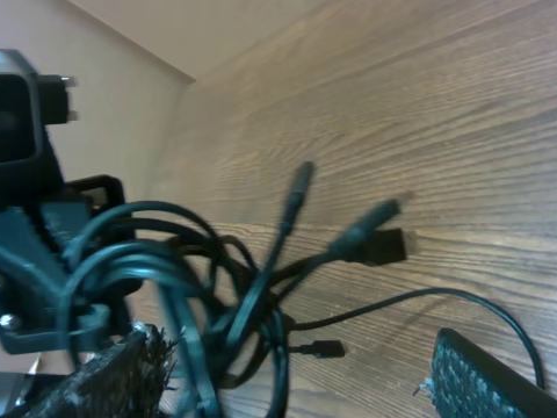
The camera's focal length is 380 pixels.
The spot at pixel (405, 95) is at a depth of 15.8 in.
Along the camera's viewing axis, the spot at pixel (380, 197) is 15.1 in out.
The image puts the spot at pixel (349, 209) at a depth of 16.2 in.
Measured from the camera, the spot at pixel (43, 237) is 6.9 in away.
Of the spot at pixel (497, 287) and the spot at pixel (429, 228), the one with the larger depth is the spot at pixel (429, 228).
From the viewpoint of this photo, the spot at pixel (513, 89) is 12.1 in away.
